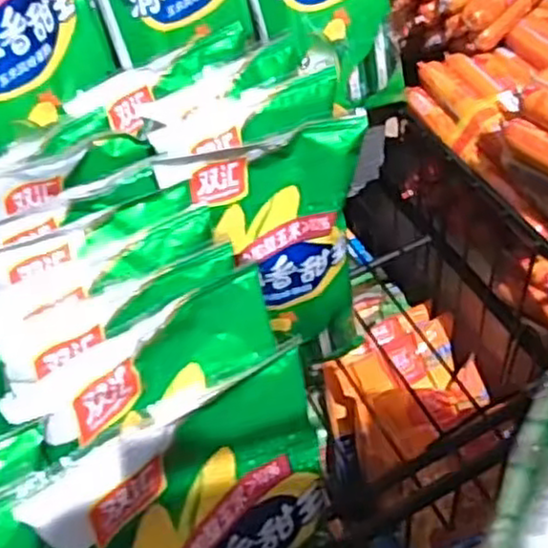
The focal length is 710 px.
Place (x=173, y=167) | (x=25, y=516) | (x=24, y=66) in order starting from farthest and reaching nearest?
(x=24, y=66)
(x=173, y=167)
(x=25, y=516)

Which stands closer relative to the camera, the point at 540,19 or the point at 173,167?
the point at 173,167

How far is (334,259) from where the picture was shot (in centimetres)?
40.3

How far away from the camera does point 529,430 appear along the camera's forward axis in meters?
0.177

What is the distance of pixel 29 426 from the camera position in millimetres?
276

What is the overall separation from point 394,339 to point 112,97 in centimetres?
32.8

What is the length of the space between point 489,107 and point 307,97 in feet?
0.513

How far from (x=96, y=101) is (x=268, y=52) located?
0.105 metres

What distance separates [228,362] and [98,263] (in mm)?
72

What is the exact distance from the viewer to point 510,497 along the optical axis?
17.6 cm

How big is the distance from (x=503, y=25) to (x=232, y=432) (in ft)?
1.248

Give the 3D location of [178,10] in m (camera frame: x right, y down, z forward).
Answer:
(-0.059, -0.163, 0.424)

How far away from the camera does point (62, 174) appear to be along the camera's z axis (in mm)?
361

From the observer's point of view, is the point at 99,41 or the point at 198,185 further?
the point at 99,41

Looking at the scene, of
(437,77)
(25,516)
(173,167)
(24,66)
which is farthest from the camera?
(437,77)

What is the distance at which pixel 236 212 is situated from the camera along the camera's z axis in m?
0.376

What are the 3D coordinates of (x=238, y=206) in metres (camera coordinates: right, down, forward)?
(-0.019, -0.036, 0.375)

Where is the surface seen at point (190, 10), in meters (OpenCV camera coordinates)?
(-0.052, -0.164, 0.427)

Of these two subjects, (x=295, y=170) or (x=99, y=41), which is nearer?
(x=295, y=170)

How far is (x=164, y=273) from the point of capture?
312 mm

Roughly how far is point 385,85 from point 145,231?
23.9 centimetres

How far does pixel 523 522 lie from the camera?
17.0cm

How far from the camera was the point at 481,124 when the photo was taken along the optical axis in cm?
46.8
